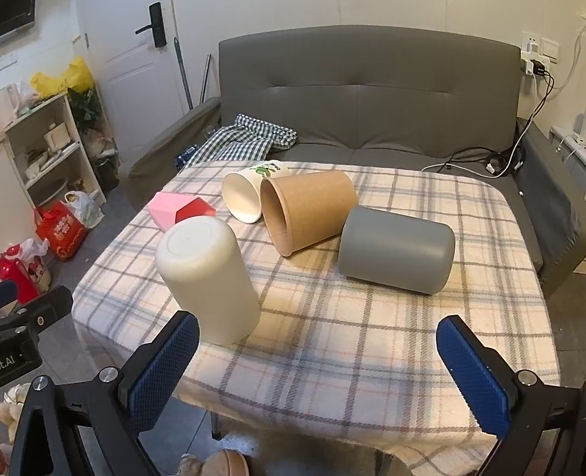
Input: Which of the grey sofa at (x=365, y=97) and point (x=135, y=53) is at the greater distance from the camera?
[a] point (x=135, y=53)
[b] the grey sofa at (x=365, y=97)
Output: [a]
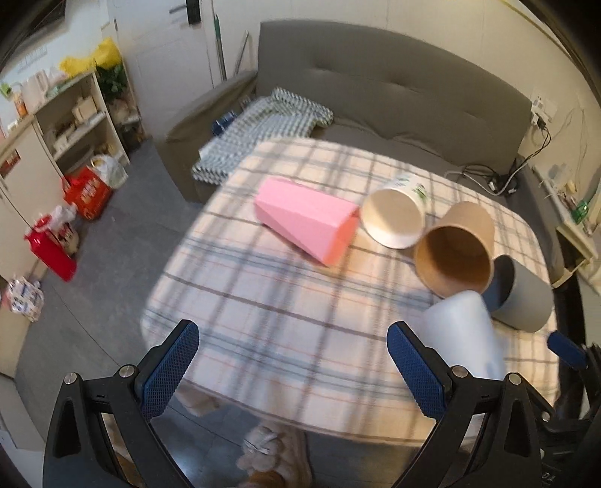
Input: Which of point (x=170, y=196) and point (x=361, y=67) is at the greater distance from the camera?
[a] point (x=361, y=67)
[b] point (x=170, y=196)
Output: [b]
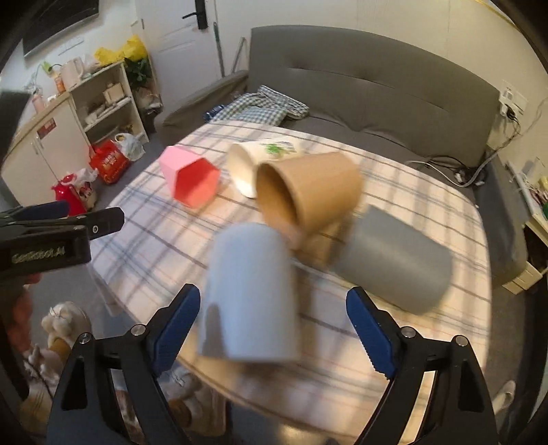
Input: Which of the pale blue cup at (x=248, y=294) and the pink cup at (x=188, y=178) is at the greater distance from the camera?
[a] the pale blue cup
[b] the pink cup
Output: [b]
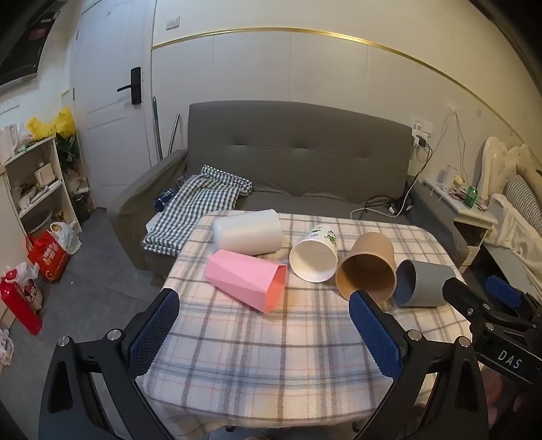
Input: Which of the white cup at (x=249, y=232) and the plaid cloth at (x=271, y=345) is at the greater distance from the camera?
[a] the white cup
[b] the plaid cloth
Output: [a]
